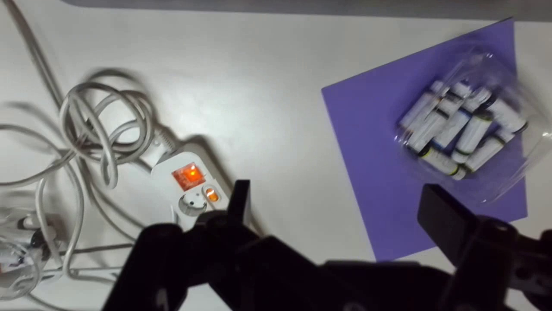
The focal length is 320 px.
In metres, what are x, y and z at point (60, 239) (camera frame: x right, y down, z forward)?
(-0.343, 0.130, 0.500)

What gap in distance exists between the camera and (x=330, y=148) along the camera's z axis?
465mm

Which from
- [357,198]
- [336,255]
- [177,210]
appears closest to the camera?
[177,210]

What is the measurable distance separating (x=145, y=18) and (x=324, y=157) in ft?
0.97

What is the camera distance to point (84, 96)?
41.4cm

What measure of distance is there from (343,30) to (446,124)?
0.19 m

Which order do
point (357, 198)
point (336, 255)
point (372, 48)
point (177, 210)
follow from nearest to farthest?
point (372, 48)
point (177, 210)
point (357, 198)
point (336, 255)

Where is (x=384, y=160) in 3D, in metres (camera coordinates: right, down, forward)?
(0.160, 0.005, 0.477)

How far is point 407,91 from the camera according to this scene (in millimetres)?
433

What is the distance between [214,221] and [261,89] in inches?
12.99

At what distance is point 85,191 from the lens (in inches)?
17.98

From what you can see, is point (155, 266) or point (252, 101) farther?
point (252, 101)

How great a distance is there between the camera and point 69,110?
16.61 inches

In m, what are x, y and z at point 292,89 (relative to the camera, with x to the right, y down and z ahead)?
(0.019, -0.091, 0.426)

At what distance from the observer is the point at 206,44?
39.8 centimetres

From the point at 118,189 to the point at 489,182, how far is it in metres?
0.57

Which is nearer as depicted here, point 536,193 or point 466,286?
point 466,286

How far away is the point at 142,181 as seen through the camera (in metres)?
0.47

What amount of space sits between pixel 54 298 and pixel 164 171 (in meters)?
0.34

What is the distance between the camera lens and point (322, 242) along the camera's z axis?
533 millimetres

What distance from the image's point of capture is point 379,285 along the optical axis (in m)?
0.09

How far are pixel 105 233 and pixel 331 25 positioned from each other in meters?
0.46

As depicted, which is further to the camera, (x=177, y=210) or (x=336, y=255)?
(x=336, y=255)
